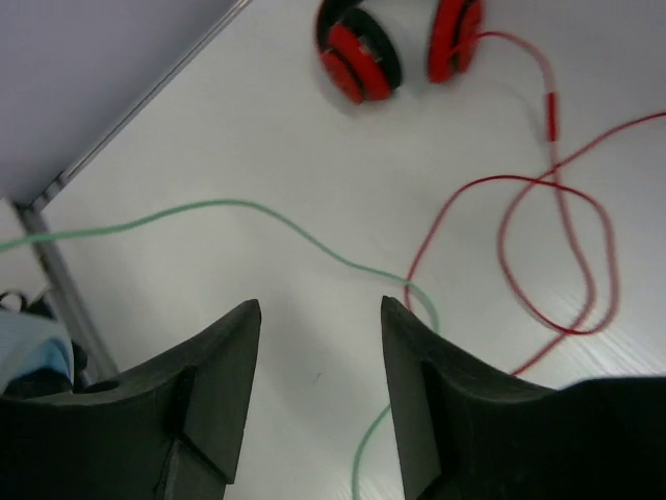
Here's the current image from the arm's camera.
Find which of the spot at [127, 266] and the spot at [17, 197] lies farther from the camera. Answer: The spot at [17, 197]
Find the depth of the spot at [453, 148]. Roughly is fine. Answer: 40 cm
depth from camera for the spot at [530, 71]
Roughly is fine. Answer: 40 cm
What is the distance between the spot at [305, 338] and the spot at [17, 197], measured point to point? Roughly is fine. Answer: 50 cm
Find the distance between the spot at [417, 29] and the camera. Roughly is fine. Answer: 45 cm
If I'm looking through this camera, how far away is the spot at [510, 186]? Roughly is fine. Answer: 38 cm
Please give distance of the spot at [127, 266] from the spot at [417, 29]. Roughly is fine. Answer: 44 cm
